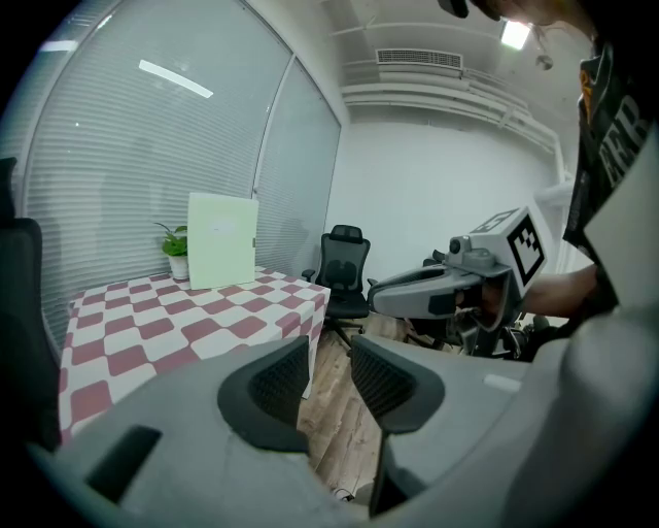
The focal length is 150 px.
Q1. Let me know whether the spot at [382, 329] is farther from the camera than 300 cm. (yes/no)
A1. no

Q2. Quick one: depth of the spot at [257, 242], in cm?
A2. approx. 100.2 cm

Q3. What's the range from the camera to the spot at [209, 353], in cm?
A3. approx. 23.1 cm

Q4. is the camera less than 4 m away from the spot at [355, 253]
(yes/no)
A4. yes

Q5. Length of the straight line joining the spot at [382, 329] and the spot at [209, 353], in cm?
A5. approx. 179.0 cm

